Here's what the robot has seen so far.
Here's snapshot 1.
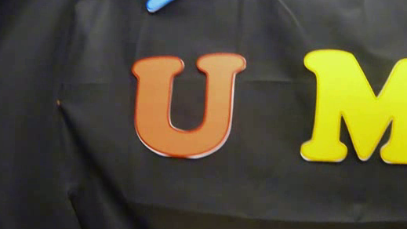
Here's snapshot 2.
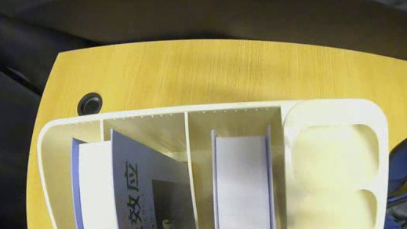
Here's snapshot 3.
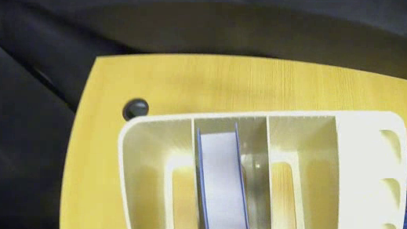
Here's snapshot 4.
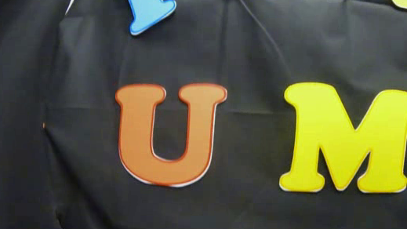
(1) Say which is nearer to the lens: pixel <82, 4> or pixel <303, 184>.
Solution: Pixel <303, 184>
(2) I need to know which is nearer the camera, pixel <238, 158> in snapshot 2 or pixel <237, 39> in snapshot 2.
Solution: Pixel <238, 158> in snapshot 2
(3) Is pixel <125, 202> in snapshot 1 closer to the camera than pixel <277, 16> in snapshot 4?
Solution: No
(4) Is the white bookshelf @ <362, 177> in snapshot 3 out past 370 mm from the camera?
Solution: No
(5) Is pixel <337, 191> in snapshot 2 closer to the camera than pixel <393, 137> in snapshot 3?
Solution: Yes
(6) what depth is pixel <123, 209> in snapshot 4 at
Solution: 592 mm
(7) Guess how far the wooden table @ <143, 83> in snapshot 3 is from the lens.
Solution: 480 mm
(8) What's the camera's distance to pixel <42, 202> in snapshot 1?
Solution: 559 mm
